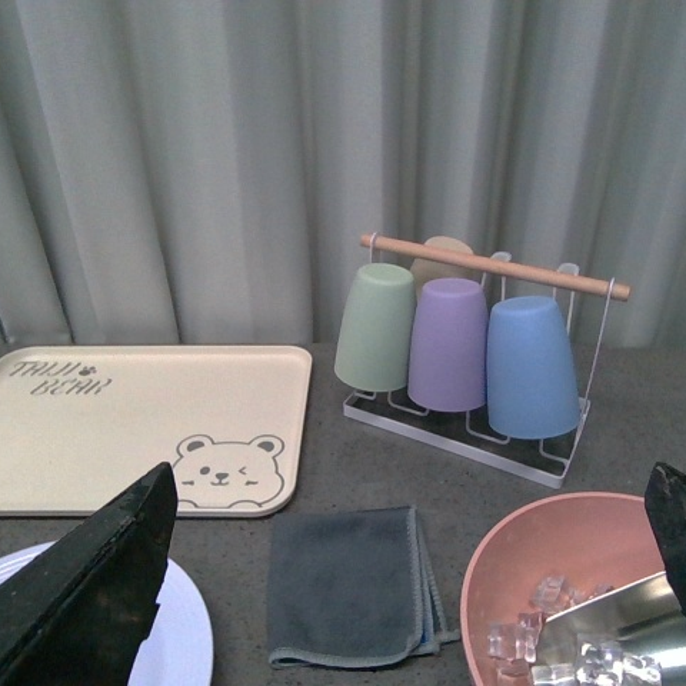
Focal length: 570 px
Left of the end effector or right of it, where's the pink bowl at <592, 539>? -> Right
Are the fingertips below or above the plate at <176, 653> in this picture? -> Above
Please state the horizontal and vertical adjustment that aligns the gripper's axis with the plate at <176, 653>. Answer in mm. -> Left by 121 millimetres, then down by 277 millimetres
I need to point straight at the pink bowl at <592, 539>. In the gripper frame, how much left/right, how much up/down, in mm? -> Right by 151 millimetres, then down by 229 millimetres
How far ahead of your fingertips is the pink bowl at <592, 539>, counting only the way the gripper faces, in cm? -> 18.9 centimetres
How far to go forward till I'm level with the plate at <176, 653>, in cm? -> 13.8 centimetres
